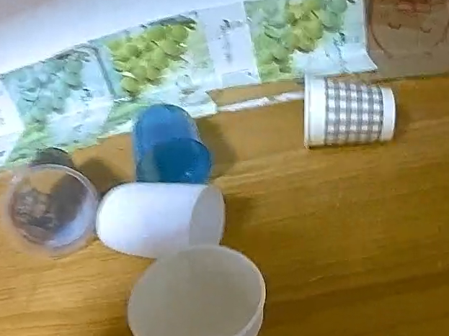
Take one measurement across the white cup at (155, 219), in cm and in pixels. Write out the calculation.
Actual size ≈ 10.2 cm
Edge pixels: (96, 218), (223, 222)
Apparent size = sqrt((223 - 96)^2 + (222 - 218)^2) = 127 px
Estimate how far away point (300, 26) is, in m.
0.536
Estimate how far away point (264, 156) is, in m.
0.438
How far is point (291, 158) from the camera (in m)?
0.427
